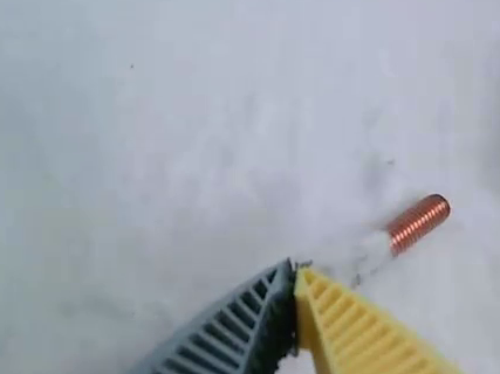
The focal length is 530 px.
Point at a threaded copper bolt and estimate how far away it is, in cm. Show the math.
Position in the image: (412, 223)
Opposite edges: (390, 241), (445, 199)
Apparent size = √((445 − 390)² + (241 − 199)²) = 69 px
Actual size ≈ 2.2 cm
Distance = focal length × actual size ÷ apparent size = 530 × 2.2 ÷ 69 = 16.9 cm
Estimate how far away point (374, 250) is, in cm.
15.9
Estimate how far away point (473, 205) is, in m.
0.169
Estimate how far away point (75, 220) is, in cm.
16.8
